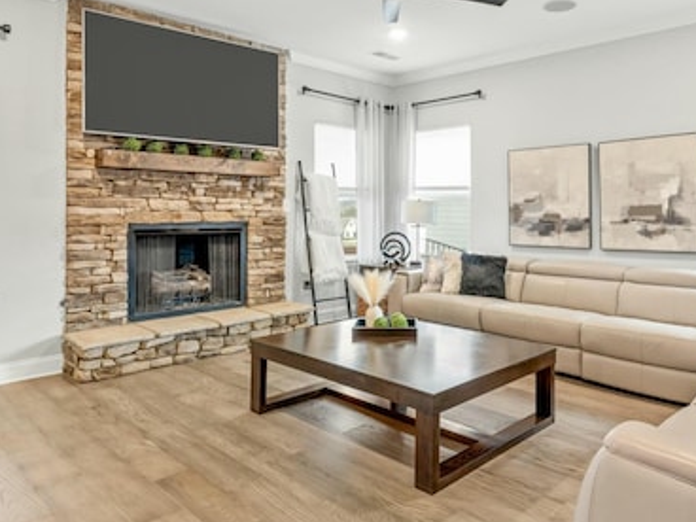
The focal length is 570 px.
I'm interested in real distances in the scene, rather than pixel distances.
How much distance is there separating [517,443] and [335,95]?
446 centimetres

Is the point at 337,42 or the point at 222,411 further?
the point at 337,42

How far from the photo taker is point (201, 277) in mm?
5483

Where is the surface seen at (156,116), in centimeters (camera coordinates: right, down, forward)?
(-156, -121, 489)

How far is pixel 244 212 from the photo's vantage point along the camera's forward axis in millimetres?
5580

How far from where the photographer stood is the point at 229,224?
5481 millimetres

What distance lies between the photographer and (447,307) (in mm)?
5003

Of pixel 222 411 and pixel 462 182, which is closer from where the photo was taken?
pixel 222 411

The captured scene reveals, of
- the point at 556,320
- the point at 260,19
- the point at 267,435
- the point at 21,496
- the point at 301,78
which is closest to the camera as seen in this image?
the point at 21,496

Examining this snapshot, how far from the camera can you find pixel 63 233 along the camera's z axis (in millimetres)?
4637

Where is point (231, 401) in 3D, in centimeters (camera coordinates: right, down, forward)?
(-71, 87, 379)

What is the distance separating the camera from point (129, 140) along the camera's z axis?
4812 mm

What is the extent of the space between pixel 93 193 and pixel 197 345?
1434 millimetres

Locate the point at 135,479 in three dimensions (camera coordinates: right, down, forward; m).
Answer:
(-0.94, 0.97, 2.81)

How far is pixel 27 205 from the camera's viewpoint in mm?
4470

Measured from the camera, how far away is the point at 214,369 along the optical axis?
4.55 metres

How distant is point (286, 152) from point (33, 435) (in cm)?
342

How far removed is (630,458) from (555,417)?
2070 millimetres

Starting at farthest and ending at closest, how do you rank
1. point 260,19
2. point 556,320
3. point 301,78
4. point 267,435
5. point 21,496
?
point 301,78, point 260,19, point 556,320, point 267,435, point 21,496

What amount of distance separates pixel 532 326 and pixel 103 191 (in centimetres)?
352

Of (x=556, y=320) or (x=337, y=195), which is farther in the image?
(x=337, y=195)

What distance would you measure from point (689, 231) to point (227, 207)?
4.04 m

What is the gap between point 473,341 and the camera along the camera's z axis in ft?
11.1
